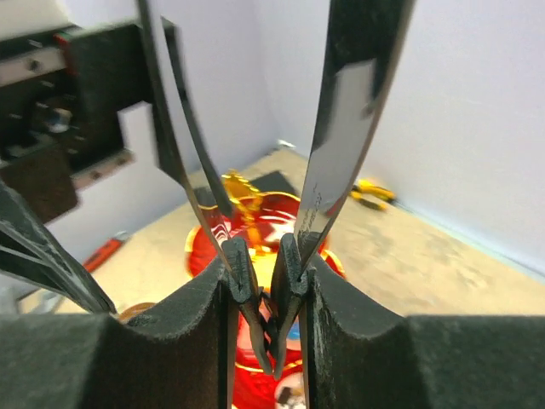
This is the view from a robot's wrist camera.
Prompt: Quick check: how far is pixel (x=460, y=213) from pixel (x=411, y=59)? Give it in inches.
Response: roughly 11.3 inches

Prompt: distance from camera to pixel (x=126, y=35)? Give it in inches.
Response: 7.8 inches.

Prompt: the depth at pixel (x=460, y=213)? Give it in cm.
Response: Somewhere near 67.1 centimeters.

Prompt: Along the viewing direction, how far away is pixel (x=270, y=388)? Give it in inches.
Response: Around 18.7 inches.

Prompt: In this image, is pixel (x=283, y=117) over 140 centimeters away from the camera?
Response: no

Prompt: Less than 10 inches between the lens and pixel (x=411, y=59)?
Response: no

